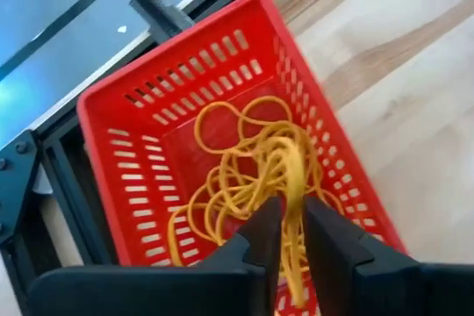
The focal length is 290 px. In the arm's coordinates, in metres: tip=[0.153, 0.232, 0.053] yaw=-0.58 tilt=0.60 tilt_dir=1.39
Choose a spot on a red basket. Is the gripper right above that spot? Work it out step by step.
Red basket: pixel (118, 175)
Spot straight below the gripper: (313, 212)
Gap right in the image ≈ -0.093 m
Gap up in the image ≈ 0.018 m
Image right, in the arm's axes = (cos(yaw), sin(yaw)) = (cos(-0.58), sin(-0.58)) = (0.836, -0.548)
Image up, in the arm's axes = (-sin(yaw), cos(yaw)) = (0.548, 0.836)
Move = gap right × image right + gap up × image up = -0.093 × (0.836, -0.548) + 0.018 × (0.548, 0.836) = (-0.068, 0.066) m
Target = tip + move = (0.153, 0.232) + (-0.068, 0.066) = (0.085, 0.298) m
Distance to move = √((-0.068)² + 0.066²) = 0.095 m
Lined up (within 0.02 m)? 0.095 ≥ 0.02, so no
